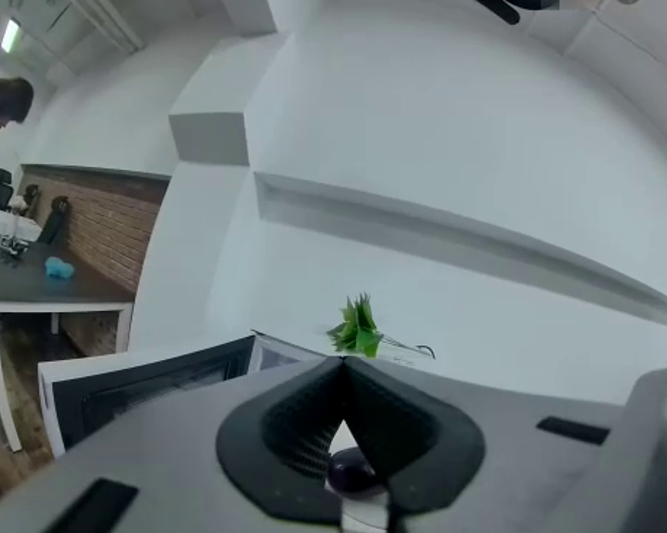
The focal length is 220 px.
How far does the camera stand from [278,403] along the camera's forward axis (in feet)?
0.229

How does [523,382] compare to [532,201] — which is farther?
[523,382]

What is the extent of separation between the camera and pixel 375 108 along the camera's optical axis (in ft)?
2.400

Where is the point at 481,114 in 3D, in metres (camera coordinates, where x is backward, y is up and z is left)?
(-0.677, 0.631, -0.615)

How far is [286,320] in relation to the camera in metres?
0.852

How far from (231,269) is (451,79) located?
124.8cm

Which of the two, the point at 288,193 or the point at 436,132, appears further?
the point at 288,193

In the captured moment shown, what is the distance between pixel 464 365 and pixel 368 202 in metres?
0.749

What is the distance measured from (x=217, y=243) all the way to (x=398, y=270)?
2.224ft

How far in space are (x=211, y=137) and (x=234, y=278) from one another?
555mm

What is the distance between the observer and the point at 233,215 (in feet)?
2.395

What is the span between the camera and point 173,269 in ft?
2.421

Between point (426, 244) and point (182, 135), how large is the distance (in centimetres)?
109.7

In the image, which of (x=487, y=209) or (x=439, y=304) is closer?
(x=487, y=209)

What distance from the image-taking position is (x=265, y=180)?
834mm

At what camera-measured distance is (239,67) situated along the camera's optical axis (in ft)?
2.113

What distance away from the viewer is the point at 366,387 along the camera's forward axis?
0.294 feet

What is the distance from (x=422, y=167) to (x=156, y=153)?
1.303 m

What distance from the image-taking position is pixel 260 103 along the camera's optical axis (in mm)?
667

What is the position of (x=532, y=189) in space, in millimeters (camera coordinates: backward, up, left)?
(-630, 288, -767)

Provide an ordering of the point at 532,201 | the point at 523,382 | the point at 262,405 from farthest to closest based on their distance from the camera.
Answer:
the point at 523,382 → the point at 532,201 → the point at 262,405

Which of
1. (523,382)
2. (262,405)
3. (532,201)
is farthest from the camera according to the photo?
(523,382)

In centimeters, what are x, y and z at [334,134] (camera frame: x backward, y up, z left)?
(-74.1, 49.7, -0.2)
